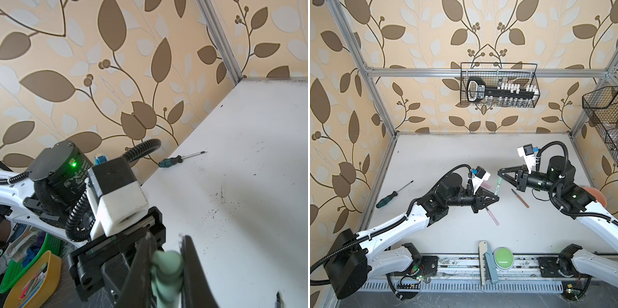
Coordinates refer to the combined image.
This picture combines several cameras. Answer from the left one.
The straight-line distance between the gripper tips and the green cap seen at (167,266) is 25 mm.
